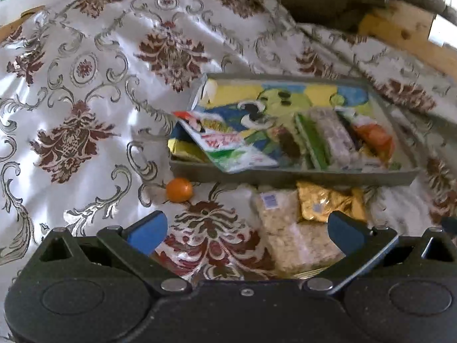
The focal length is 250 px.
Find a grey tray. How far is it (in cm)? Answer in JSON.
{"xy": [278, 178], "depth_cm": 30.3}
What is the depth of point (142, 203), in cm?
28.1
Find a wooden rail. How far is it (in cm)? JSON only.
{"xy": [421, 36], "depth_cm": 45.9}
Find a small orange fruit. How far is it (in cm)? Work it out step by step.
Location: (179, 190)
Opposite edges: (179, 177), (179, 203)
Size in the image = 203 - 177 = 26 px
Physical size ≈ 3.2 cm
Depth = focal length · physical size / size in the image = 250 · 3.2 / 26 = 30.8 cm
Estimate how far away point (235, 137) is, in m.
0.363
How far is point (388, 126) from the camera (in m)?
0.397
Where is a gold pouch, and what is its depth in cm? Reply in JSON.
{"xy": [328, 201], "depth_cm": 27.8}
